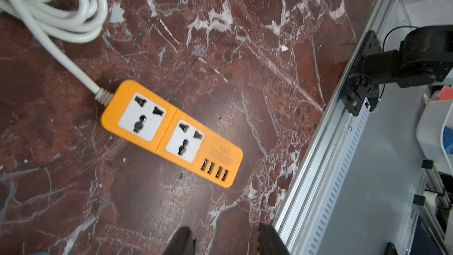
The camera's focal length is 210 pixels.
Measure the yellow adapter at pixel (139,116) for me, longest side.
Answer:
~6.2 in
